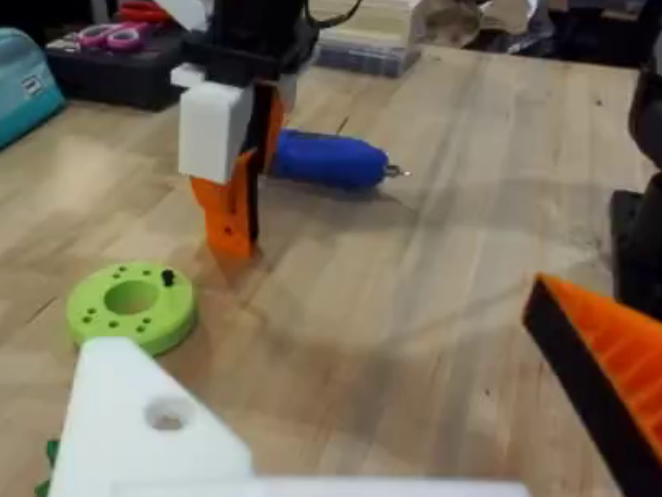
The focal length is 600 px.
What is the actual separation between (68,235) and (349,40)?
51.7 centimetres

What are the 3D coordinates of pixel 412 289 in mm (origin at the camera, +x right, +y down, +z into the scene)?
(60, 31, 459)

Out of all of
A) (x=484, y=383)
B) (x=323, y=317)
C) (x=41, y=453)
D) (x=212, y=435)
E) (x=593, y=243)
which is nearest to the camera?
(x=212, y=435)

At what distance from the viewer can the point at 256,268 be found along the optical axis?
0.468 metres

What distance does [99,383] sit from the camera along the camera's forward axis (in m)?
0.133

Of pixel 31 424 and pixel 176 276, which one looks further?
pixel 176 276

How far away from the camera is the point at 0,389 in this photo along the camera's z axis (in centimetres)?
34.5

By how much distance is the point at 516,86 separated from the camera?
83.3 cm

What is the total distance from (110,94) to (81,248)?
30.9 cm

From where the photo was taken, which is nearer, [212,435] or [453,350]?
[212,435]

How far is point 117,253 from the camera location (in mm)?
469

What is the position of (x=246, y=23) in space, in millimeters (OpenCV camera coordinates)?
(-50, -132, 352)

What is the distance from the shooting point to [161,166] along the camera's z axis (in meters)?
0.595

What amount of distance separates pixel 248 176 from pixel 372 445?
0.208 metres

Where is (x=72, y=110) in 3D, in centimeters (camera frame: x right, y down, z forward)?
(-31.4, -16.9, 70.0)

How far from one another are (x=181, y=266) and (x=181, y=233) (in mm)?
48

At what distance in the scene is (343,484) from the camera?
105 mm

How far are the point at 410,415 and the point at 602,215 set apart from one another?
12.16 inches

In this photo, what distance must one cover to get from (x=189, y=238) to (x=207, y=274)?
0.053 meters

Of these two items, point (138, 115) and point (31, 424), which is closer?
point (31, 424)

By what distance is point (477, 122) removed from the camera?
728 millimetres

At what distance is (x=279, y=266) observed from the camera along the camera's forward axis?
1.542 ft

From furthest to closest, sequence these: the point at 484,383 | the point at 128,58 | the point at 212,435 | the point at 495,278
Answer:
the point at 128,58 > the point at 495,278 > the point at 484,383 > the point at 212,435
